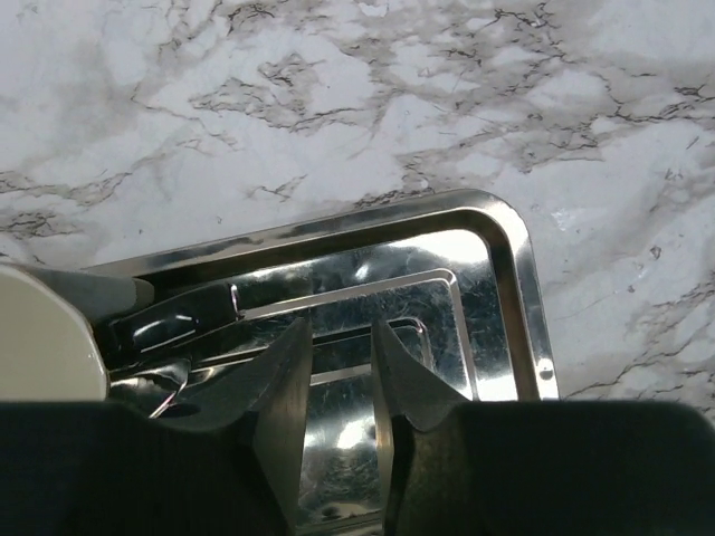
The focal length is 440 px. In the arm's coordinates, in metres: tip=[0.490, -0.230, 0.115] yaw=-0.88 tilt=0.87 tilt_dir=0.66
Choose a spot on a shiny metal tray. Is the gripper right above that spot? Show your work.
Shiny metal tray: pixel (440, 265)
Where the gripper would land: (344, 305)
Offset right in the image ≈ 0.054 m
Offset up in the image ≈ 0.023 m
Image right, in the arm's axes = (cos(yaw), sin(yaw)) = (cos(-0.88), sin(-0.88)) = (0.637, -0.771)
Image up, in the arm's axes = (-sin(yaw), cos(yaw)) = (0.771, 0.637)
Move = offset right * image right + offset up * image up = 0.054 * (0.637, -0.771) + 0.023 * (0.771, 0.637) = (0.052, -0.027) m
New position = tip + move = (0.490, -0.230) + (0.052, -0.027) = (0.542, -0.257) m
Distance to move = sqrt(0.052^2 + (-0.027)^2) = 0.059 m
Lined up (within 0.02 m)? 0.059 >= 0.02, so no
